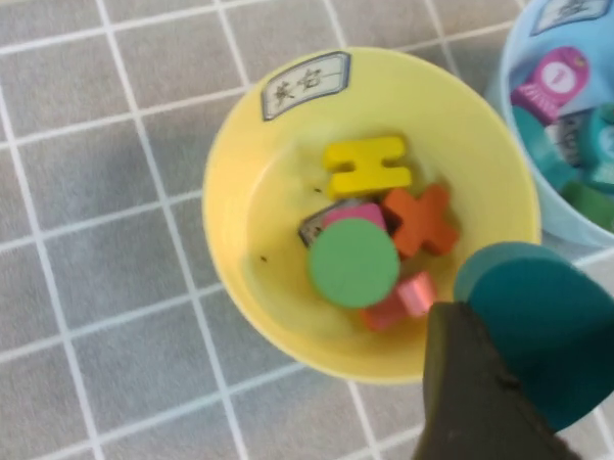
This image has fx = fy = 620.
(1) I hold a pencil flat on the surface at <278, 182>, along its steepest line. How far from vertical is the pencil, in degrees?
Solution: 83°.
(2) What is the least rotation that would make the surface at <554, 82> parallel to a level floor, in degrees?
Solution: 1°.
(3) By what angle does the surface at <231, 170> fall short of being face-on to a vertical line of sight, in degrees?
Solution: 73°.
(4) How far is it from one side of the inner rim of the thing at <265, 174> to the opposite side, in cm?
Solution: 11 cm.
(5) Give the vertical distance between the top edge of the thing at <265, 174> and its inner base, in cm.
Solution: 5 cm.
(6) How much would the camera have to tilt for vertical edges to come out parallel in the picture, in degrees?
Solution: 74°.
